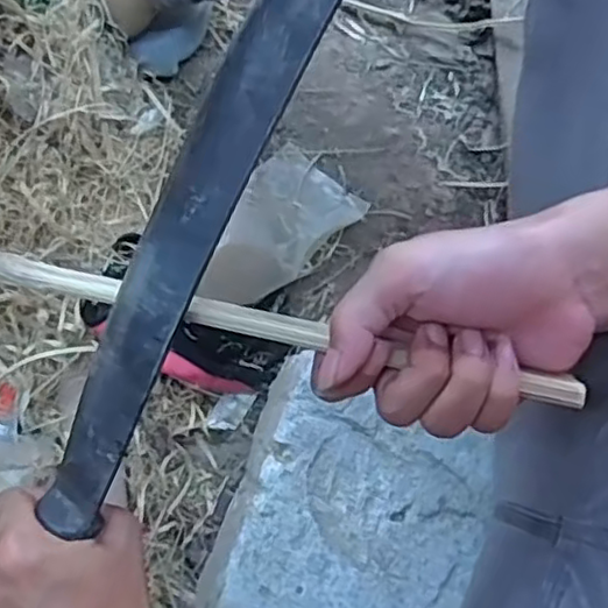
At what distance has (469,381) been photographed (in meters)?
0.31

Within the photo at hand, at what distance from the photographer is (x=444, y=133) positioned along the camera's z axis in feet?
2.23

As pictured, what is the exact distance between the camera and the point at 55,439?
1.753 ft

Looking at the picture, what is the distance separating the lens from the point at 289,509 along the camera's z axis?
1.542ft

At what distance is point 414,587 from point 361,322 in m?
0.25

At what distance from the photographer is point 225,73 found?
0.975ft

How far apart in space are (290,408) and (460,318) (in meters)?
0.20

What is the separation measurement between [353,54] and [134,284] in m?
0.44

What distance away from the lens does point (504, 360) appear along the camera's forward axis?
0.32 meters

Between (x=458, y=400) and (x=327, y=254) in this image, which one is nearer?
(x=458, y=400)

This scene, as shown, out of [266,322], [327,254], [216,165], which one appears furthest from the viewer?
[327,254]

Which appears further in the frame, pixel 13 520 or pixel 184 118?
pixel 184 118

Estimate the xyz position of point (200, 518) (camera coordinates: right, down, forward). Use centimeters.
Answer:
(-8.0, 16.7, 56.2)

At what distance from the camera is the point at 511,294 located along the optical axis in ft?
1.02

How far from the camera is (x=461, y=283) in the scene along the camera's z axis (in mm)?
303

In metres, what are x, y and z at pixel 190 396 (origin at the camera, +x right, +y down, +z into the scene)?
(-0.089, 0.073, 0.568)

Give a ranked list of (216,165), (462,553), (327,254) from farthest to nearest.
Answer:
1. (327,254)
2. (462,553)
3. (216,165)

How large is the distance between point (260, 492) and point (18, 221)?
11.15 inches

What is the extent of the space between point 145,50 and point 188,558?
1.398ft

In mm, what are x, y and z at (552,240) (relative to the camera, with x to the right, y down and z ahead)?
(98, -25, 311)

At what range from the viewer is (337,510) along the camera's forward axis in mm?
477

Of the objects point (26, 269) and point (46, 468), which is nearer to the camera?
point (26, 269)

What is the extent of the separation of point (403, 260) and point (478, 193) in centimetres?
38.6
